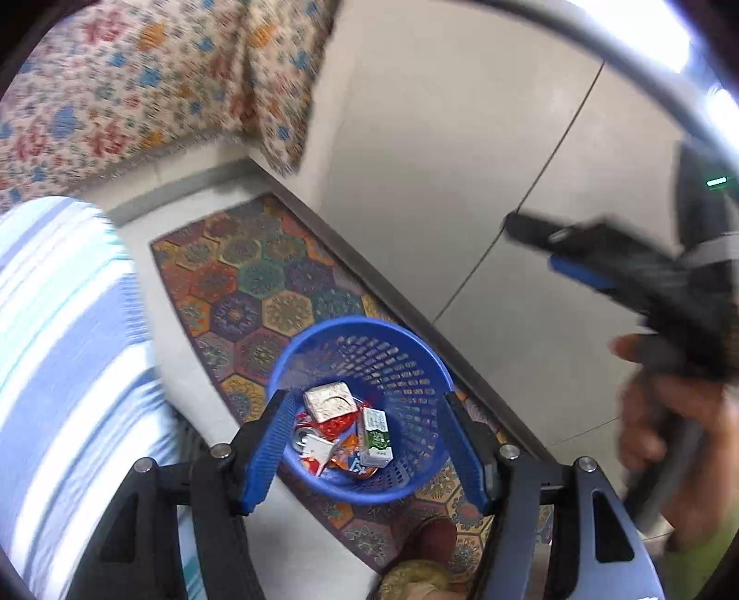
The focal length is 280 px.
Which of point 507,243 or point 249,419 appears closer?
point 507,243

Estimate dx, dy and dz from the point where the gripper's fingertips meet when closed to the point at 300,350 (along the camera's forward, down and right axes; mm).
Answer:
(239, 8, -85)

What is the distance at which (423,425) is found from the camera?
43.1 cm

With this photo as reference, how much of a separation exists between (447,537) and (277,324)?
23.78 inches

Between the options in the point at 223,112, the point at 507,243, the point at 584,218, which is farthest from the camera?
the point at 223,112

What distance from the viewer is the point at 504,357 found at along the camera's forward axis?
524 mm

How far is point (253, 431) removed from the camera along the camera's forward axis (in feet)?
0.270

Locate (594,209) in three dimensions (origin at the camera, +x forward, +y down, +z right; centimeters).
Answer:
(27.3, -15.1, 31.9)

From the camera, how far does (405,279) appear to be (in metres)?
0.633

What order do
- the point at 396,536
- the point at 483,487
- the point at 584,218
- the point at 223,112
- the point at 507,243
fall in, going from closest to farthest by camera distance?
the point at 483,487 < the point at 584,218 < the point at 507,243 < the point at 396,536 < the point at 223,112

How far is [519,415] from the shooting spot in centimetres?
56.0

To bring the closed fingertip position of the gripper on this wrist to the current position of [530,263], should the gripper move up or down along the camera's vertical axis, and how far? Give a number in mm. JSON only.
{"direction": "up", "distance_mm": 124}

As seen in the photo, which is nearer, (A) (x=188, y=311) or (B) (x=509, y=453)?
(B) (x=509, y=453)

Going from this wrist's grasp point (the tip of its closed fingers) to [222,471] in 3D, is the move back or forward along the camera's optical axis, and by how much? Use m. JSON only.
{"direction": "back", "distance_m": 0.067}

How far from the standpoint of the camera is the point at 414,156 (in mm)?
446

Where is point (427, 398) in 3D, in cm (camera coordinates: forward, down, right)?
(43.3, 12.7, 10.1)

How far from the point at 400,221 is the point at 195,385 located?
556 millimetres

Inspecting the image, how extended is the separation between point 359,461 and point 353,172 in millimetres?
600

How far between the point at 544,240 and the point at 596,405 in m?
0.497

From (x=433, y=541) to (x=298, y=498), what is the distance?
28.0 centimetres

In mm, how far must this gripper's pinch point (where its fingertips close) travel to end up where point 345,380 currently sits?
424

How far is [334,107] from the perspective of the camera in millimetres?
500

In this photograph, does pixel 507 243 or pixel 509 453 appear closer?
pixel 509 453

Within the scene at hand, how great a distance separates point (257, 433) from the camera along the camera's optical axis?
0.082 m

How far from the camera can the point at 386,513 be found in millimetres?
483

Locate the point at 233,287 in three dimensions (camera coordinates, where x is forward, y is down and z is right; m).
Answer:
(0.671, -0.080, -0.337)

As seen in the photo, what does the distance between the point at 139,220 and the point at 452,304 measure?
3.333 feet
